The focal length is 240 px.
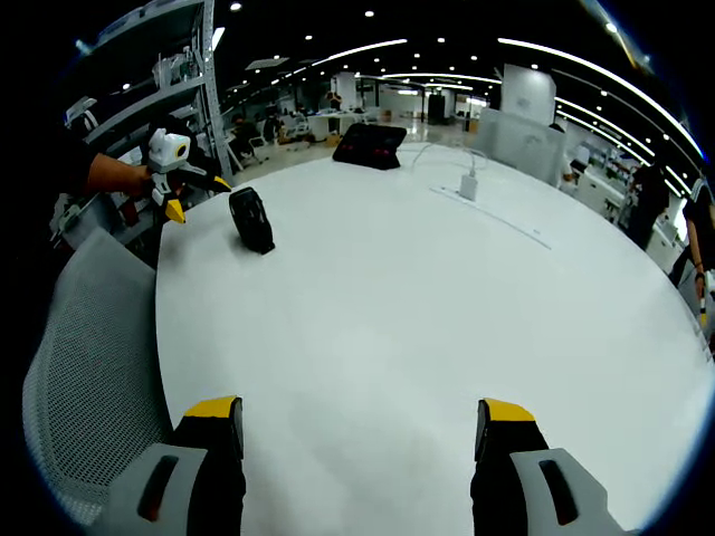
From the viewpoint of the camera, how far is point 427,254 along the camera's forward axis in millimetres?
307

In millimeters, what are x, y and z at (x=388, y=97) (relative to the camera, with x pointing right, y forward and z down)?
(688, 4331, -4482)

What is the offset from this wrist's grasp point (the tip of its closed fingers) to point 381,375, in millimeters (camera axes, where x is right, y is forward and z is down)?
(15, 63, 15)

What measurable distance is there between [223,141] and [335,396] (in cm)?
121.0

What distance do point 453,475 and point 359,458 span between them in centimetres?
7.2

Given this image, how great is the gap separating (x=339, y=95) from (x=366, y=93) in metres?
0.744

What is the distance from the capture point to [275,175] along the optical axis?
60.3 centimetres

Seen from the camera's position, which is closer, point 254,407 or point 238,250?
point 254,407

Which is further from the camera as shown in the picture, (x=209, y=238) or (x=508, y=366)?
(x=209, y=238)

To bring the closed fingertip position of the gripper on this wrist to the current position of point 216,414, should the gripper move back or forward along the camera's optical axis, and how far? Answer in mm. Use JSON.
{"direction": "back", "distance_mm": 59}

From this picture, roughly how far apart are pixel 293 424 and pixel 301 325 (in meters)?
0.100

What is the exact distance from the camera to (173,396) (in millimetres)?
162

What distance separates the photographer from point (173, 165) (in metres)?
0.267

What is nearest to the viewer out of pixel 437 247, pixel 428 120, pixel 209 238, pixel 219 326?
pixel 219 326

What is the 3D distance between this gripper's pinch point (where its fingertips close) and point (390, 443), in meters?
0.063

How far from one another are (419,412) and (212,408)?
149 millimetres

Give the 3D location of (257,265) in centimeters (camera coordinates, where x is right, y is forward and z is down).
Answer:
(-14.0, 30.3, -2.7)

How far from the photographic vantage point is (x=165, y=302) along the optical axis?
259mm

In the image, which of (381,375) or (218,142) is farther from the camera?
(218,142)

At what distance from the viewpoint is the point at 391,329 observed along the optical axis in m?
0.222

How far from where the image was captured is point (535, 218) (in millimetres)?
406

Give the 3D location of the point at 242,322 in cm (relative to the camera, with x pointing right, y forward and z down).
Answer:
(-12.7, 23.3, 4.1)

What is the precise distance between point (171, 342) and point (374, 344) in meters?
0.238

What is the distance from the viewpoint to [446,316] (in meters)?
0.230

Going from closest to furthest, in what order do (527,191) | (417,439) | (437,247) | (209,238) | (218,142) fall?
1. (417,439)
2. (437,247)
3. (209,238)
4. (527,191)
5. (218,142)

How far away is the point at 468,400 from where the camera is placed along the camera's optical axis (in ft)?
0.542

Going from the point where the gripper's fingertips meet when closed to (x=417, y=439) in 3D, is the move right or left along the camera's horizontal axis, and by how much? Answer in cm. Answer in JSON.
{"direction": "right", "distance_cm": 3.9}
